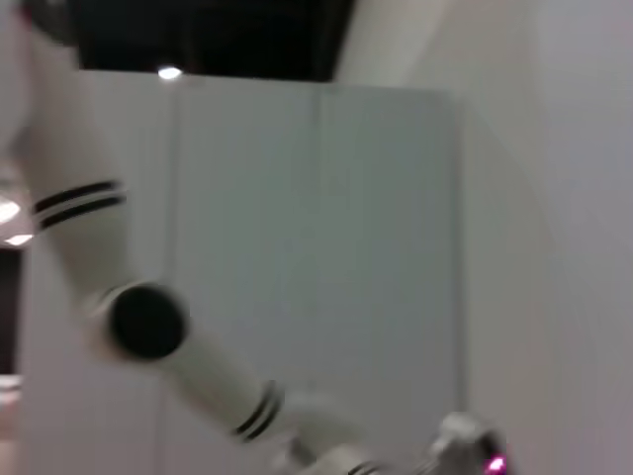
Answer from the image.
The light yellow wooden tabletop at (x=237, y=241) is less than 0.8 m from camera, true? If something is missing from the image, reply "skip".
skip
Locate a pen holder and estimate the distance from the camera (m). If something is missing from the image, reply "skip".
skip
